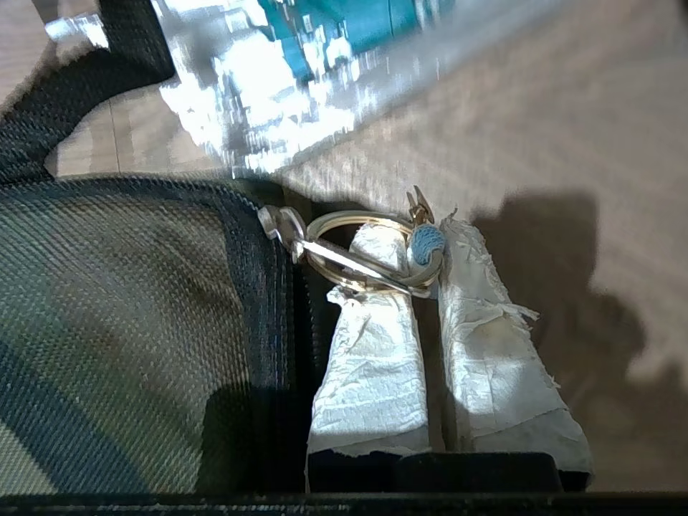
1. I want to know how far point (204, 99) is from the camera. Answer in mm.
That's 263 mm.
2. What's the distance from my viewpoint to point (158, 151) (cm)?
The camera is 27.4 cm from point (158, 151).
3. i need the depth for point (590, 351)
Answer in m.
About 0.256 m from the camera.
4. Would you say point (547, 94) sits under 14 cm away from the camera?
Nope.
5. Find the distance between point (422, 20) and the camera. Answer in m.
It's 0.243 m away.
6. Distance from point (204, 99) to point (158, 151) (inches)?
I'd say 1.6 in.
